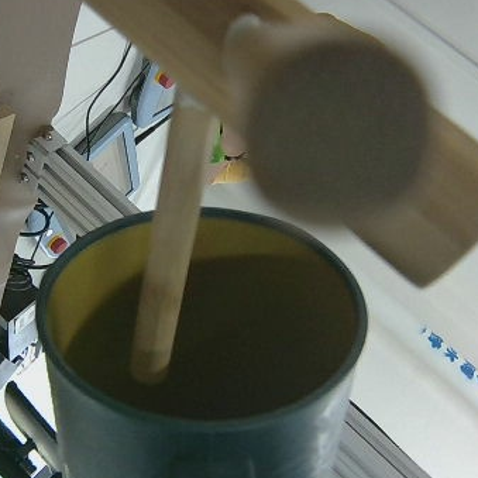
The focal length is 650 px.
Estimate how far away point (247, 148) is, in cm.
10.4
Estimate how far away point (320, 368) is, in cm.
16.5
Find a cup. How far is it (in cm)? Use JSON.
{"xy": [213, 456], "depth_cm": 12.1}
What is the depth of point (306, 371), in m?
0.17
